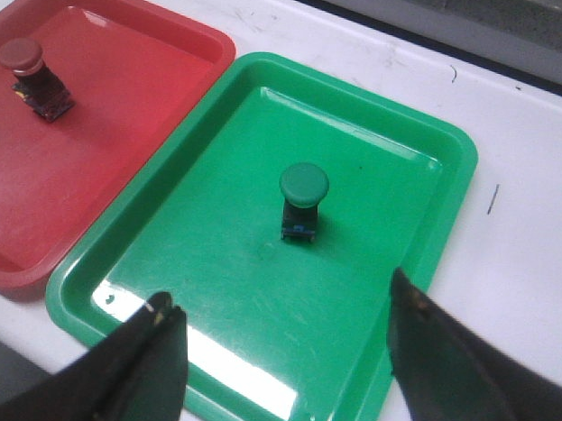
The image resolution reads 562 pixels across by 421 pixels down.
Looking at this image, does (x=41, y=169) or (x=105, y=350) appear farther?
(x=41, y=169)

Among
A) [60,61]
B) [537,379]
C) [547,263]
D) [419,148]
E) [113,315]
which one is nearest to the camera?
[537,379]

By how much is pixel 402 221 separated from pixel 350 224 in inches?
1.89

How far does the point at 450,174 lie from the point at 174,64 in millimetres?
313

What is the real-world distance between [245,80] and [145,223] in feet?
0.60

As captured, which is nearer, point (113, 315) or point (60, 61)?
point (113, 315)

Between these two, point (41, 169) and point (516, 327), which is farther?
point (41, 169)

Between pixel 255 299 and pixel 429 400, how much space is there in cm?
28.4

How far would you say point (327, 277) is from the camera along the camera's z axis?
1.244 feet

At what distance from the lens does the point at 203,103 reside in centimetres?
43.0

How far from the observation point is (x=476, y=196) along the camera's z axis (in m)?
0.42

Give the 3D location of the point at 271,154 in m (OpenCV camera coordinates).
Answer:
(-0.009, -0.055, 0.438)

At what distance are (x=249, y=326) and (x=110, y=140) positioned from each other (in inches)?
9.08

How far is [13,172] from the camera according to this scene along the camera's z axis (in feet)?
1.36

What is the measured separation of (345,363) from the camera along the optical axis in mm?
346

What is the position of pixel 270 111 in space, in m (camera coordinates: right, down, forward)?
(-0.011, -0.104, 0.465)

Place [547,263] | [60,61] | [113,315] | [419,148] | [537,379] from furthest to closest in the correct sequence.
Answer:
[60,61] → [419,148] → [547,263] → [113,315] → [537,379]

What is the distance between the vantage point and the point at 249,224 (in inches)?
15.77

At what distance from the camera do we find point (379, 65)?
508mm

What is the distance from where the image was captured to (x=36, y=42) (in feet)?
1.28

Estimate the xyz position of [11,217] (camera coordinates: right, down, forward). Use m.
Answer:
(-0.237, 0.006, 0.392)

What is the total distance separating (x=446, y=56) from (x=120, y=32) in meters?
0.38

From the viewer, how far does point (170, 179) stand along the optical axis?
0.41m
